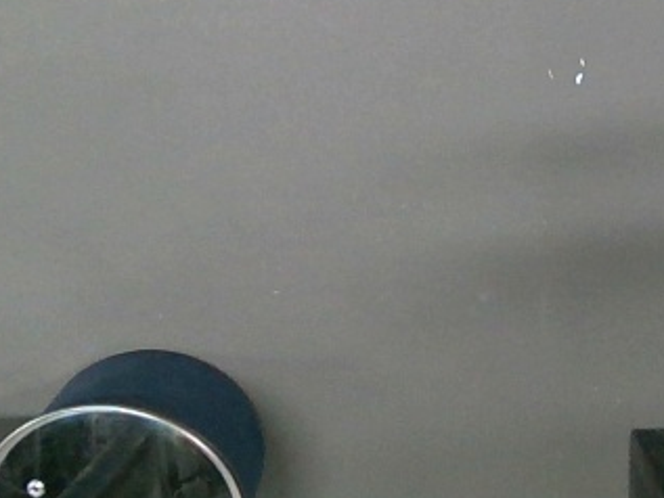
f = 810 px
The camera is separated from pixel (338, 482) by 63cm.
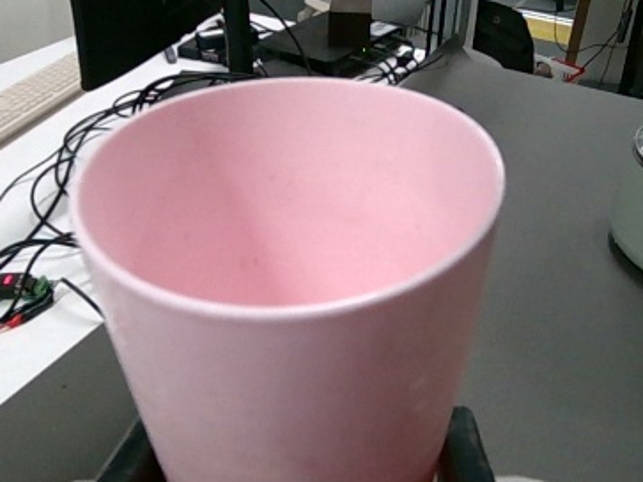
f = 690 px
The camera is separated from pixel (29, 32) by 253cm.
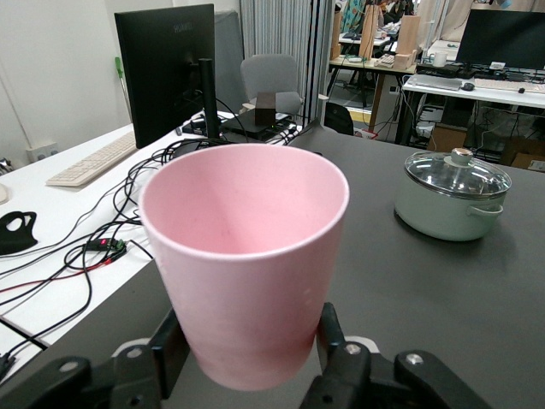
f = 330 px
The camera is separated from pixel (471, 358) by 54cm.
